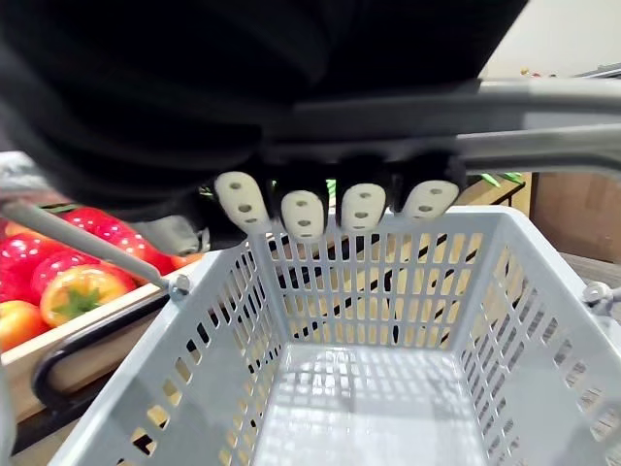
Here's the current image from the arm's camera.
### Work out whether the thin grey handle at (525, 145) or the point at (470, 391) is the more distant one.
The point at (470, 391).

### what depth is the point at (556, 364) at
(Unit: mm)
175 mm.

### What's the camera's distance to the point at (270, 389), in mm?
346 mm.

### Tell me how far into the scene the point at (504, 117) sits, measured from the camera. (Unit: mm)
65 mm.

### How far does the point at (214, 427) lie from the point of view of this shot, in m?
0.22 m.

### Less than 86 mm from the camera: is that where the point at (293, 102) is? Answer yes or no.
Yes.

